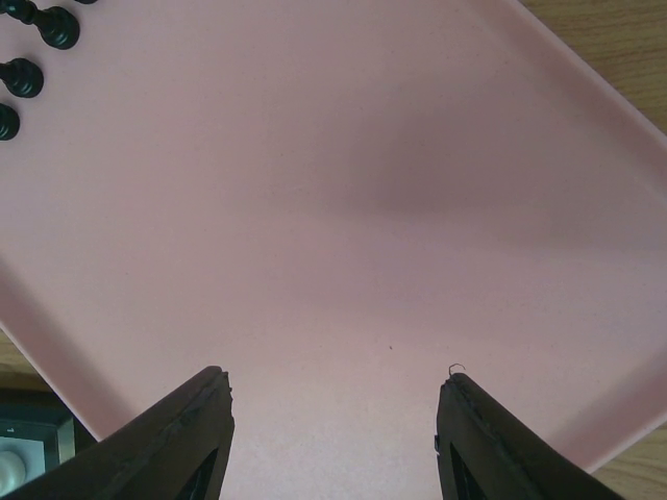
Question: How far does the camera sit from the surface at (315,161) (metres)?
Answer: 0.150 metres

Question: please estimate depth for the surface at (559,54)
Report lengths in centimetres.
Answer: 12.1 centimetres

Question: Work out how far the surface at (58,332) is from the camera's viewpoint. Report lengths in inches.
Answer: 7.0 inches

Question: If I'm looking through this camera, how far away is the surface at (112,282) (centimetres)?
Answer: 17.3 centimetres

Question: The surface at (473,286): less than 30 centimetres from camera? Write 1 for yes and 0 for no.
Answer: 1

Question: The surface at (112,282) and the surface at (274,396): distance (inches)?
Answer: 3.3 inches

